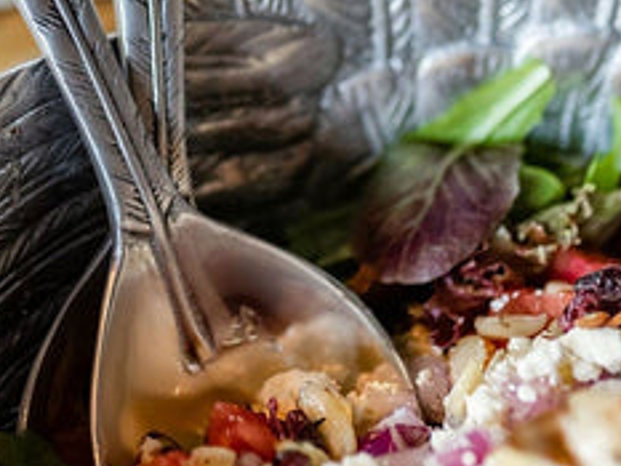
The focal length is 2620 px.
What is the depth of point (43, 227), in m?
0.583
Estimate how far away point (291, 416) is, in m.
0.558
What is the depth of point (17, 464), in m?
0.562
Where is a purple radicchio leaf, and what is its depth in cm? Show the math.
Location: (433, 209)
Edges: (361, 259), (518, 147)
Size in pixels = √((518 - 361)² + (259 - 147)²) = 193 px
Real size ≈ 4.4 cm
Depth = focal length · real size / size in pixels = 2620 · 4.4 / 193 = 59.7 cm
